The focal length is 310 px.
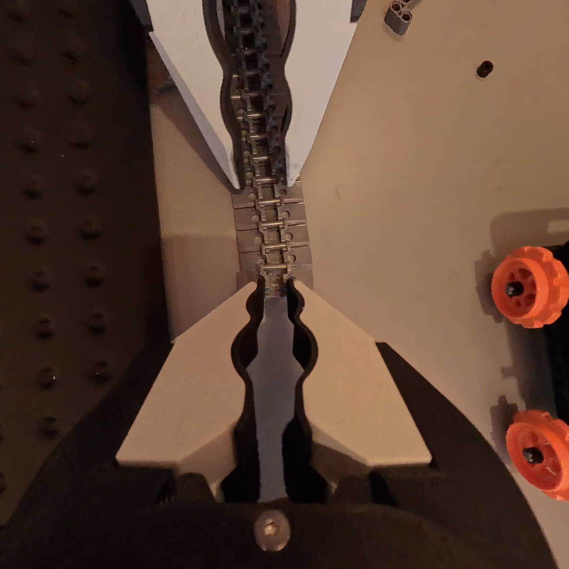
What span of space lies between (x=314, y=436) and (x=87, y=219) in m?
0.14

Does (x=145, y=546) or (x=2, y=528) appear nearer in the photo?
(x=145, y=546)

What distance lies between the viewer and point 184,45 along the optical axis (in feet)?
0.39

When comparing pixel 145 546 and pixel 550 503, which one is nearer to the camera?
pixel 145 546

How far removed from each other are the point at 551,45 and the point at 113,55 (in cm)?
25.2

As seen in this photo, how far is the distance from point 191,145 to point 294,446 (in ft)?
0.56

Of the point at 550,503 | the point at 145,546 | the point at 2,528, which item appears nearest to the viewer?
the point at 145,546

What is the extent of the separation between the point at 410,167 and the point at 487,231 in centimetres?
5.7

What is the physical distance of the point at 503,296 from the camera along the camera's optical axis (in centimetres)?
17.1

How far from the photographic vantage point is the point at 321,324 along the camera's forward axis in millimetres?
102

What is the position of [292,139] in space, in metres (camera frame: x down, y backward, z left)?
(-0.060, -0.140, -0.003)

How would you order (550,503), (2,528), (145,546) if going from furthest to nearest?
(550,503), (2,528), (145,546)

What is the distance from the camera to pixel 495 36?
0.681 feet

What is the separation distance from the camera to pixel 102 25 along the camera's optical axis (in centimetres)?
16.3

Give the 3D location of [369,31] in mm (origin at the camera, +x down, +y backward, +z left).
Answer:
(-146, -200, -49)

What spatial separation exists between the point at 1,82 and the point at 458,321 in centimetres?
25.7

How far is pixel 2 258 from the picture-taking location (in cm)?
14.0

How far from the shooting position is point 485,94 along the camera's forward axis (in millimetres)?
201

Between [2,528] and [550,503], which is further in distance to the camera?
[550,503]

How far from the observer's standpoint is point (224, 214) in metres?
0.17

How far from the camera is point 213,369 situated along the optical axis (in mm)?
82

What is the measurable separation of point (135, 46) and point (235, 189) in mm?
89

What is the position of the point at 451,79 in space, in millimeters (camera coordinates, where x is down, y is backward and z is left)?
(-119, -200, -98)
